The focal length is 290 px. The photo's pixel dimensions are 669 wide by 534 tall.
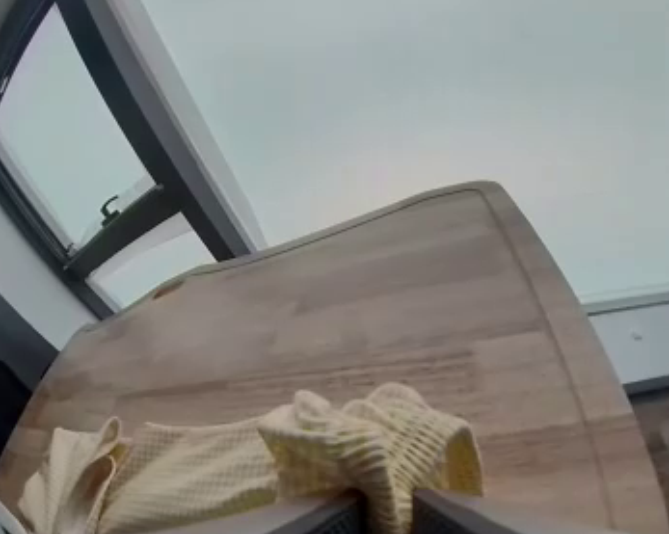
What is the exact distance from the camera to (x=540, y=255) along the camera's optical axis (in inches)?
9.59

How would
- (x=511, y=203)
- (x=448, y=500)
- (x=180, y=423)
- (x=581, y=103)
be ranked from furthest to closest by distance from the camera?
1. (x=581, y=103)
2. (x=511, y=203)
3. (x=180, y=423)
4. (x=448, y=500)

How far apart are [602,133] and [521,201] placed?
0.942 feet

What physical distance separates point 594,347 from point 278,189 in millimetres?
856

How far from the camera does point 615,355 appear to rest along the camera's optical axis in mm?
612

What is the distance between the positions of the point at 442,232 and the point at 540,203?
578mm

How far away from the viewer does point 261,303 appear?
0.386 metres

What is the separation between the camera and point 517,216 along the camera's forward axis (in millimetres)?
314

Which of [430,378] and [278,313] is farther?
[278,313]

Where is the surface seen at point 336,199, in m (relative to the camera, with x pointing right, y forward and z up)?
(0.004, 0.853, 0.193)

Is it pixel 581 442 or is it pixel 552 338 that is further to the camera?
pixel 552 338

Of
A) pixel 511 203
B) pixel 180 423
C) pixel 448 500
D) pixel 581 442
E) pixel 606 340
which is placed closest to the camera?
pixel 448 500

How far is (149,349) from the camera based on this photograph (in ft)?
1.447

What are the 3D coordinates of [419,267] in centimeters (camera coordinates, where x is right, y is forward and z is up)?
(9.0, 30.5, 0.2)

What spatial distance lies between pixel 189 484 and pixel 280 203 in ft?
2.672

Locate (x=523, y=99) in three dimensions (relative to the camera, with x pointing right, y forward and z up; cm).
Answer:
(42.4, 59.2, 42.9)

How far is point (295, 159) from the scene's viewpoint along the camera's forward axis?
81.7 centimetres

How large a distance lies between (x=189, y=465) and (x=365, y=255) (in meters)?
0.296

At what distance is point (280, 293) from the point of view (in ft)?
1.262

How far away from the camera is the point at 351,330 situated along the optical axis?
0.266 m

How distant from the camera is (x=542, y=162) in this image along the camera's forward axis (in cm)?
64.8

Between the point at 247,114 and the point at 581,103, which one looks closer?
the point at 581,103

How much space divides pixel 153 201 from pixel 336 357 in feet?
3.004
